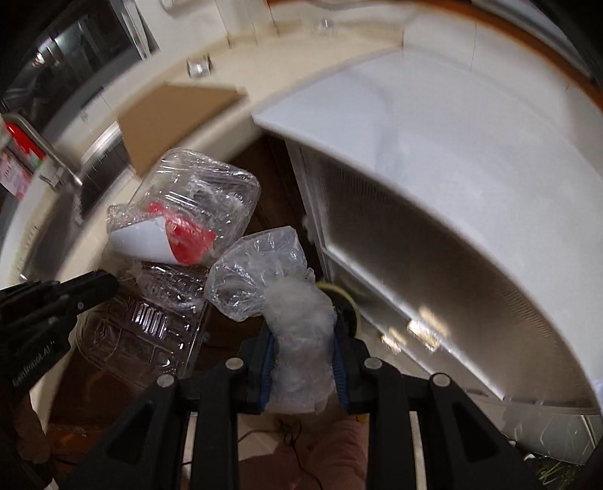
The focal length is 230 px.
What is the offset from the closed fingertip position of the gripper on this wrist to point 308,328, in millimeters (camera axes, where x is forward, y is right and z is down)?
(-25, 2, -4)

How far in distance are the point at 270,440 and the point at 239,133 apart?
0.955m

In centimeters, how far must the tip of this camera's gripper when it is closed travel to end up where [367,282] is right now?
35.7

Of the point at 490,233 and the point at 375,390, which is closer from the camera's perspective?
the point at 375,390

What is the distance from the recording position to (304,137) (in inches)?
7.89

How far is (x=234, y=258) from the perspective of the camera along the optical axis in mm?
124

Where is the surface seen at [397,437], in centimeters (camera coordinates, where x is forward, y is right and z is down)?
(4.2, 2.4, 4.5)

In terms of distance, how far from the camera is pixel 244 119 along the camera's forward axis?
227mm

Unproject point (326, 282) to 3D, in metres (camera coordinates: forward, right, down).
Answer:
(0.714, 0.074, 0.072)

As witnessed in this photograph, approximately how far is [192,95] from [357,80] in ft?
0.927

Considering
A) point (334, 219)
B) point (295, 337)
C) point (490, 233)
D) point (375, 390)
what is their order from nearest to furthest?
1. point (375, 390)
2. point (295, 337)
3. point (490, 233)
4. point (334, 219)

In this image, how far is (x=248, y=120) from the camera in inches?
8.86

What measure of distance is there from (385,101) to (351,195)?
0.130 m

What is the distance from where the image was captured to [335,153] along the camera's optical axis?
0.609ft

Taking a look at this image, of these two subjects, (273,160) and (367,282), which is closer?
(273,160)

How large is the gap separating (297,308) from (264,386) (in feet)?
0.149

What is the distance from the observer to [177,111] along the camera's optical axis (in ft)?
0.908

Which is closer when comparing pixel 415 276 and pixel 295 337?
pixel 295 337

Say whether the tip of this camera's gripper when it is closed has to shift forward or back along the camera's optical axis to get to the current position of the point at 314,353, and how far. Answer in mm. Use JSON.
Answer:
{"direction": "back", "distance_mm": 28}

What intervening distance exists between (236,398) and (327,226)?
1.274ft

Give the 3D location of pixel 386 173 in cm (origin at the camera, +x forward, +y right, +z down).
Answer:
(16.8, 6.8, -6.9)

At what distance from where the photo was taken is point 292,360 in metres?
0.099

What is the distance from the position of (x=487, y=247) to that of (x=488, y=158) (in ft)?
0.352

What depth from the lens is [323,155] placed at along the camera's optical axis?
19.6 cm

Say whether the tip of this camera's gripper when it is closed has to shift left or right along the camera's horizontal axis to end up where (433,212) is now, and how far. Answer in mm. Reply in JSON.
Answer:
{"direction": "right", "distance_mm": 96}

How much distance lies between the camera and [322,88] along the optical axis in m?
0.237

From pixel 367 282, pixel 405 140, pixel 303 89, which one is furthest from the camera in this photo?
pixel 367 282
